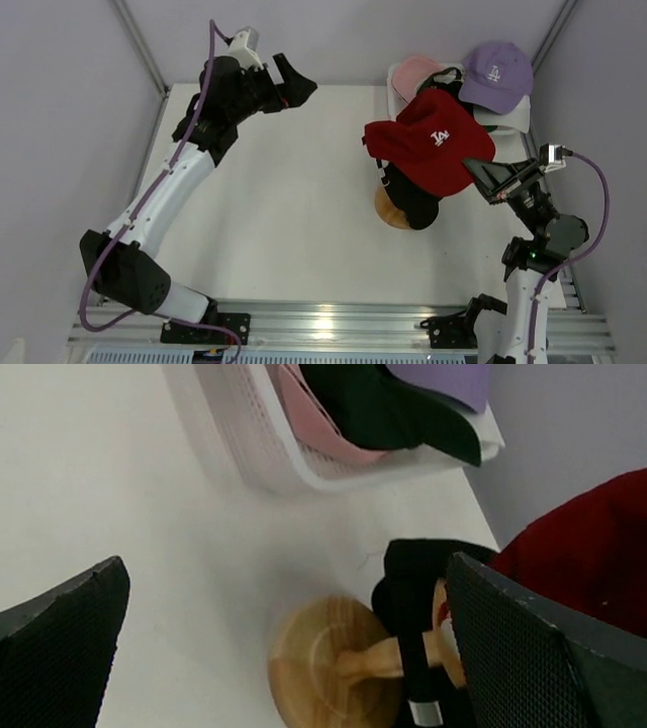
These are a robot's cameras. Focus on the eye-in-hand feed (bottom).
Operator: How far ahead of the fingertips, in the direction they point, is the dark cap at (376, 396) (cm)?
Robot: 36.5 cm.
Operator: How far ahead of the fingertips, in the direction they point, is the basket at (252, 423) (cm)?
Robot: 33.9 cm.
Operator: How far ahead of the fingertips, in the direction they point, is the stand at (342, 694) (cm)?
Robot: 10.5 cm.
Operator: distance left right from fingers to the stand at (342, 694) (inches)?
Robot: Right 2.0 in.
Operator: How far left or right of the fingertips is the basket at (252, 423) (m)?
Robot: Left 0.037 m.
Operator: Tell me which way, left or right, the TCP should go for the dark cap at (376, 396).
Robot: Right.
